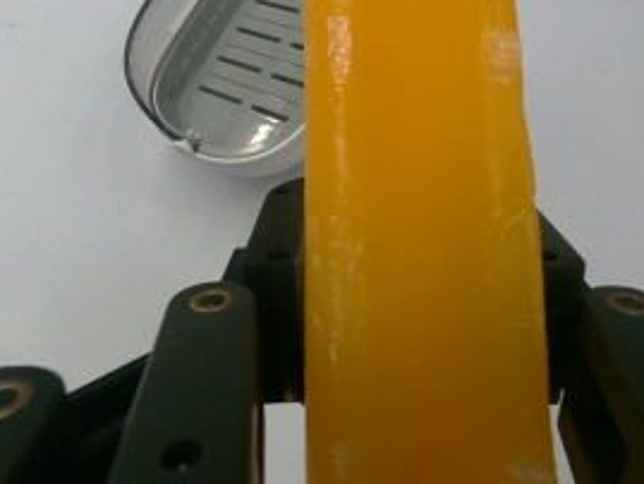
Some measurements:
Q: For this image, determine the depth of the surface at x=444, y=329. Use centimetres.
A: 7.1
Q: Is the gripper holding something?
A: Yes, it is.
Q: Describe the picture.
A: A dark gripper holds an orange-yellow bar that looks like soap, with a pale slotted dish behind it on a white surface.
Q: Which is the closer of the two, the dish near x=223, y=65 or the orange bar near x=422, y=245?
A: orange bar
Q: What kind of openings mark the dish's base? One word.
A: Slots
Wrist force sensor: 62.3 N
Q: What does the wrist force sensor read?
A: 62.3 N
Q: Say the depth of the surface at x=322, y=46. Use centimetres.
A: 7.9
